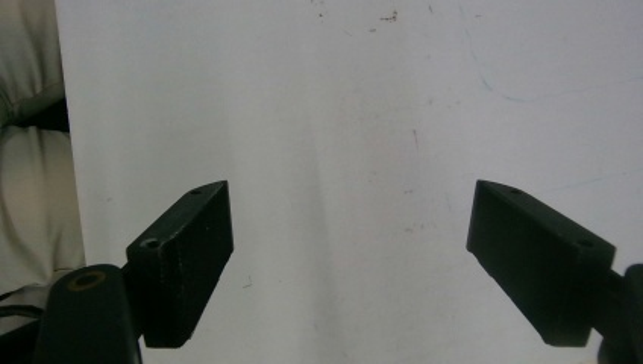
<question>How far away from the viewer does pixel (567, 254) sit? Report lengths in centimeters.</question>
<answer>Looks like 6.9 cm.</answer>
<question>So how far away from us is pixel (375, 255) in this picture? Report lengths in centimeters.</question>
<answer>Approximately 23.1 cm.</answer>
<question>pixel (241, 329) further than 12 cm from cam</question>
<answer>yes</answer>
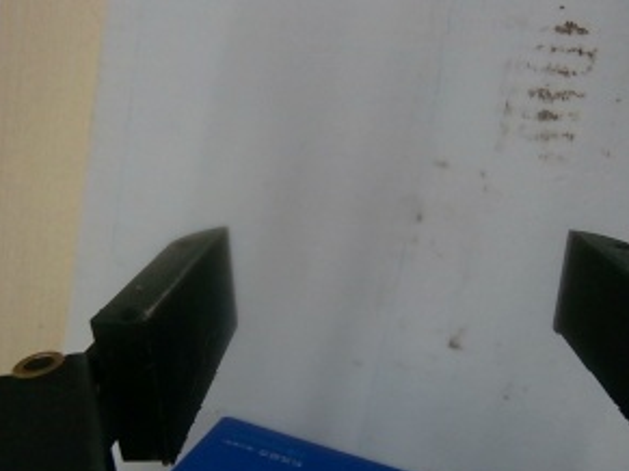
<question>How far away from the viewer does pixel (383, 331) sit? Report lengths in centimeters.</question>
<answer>Looks like 27.2 cm.</answer>
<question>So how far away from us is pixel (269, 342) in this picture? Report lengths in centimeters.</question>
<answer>Approximately 28.9 cm.</answer>
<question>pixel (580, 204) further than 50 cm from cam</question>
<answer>no</answer>
